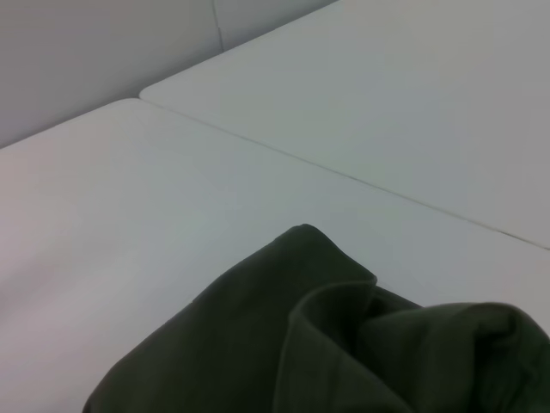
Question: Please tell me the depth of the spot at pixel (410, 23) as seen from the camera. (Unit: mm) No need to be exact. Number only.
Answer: 796

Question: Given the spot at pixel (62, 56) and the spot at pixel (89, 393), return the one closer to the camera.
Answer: spot at pixel (89, 393)

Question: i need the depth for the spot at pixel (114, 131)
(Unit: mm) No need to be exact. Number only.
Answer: 652

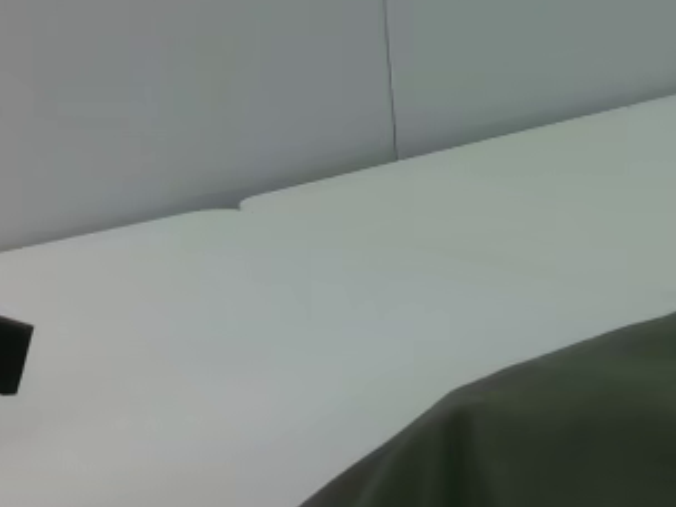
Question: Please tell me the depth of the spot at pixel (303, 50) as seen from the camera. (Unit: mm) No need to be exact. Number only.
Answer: 1017

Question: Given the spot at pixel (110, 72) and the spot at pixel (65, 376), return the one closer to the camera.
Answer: spot at pixel (65, 376)

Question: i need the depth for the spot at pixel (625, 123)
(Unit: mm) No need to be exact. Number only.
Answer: 1152

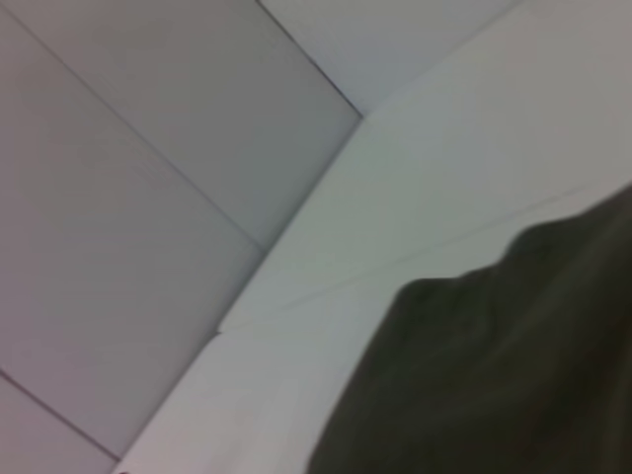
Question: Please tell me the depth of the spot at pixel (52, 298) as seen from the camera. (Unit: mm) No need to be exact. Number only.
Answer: 793

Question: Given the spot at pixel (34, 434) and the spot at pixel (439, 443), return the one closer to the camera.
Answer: spot at pixel (439, 443)

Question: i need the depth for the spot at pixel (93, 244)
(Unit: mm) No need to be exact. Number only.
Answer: 843

